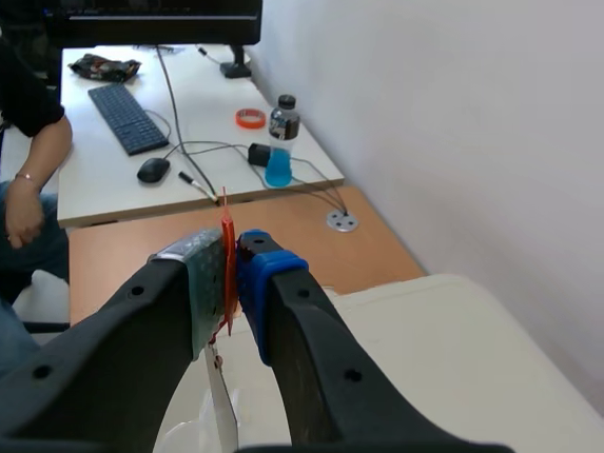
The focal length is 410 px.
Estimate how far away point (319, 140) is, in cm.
124.9
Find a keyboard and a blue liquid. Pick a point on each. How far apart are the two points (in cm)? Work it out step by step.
Keyboard: at (138, 136), depth ≈ 114.0 cm
Blue liquid: at (279, 173), depth ≈ 104.2 cm
Difference across the image ≈ 40.7 cm
Depth difference = 114.0 - 104.2 = 9.8 cm
Distance = √(difference across the image² + depth difference²) = √(40.7² + 9.8²) = 41.9 cm
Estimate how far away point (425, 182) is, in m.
0.85
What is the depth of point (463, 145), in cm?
73.5
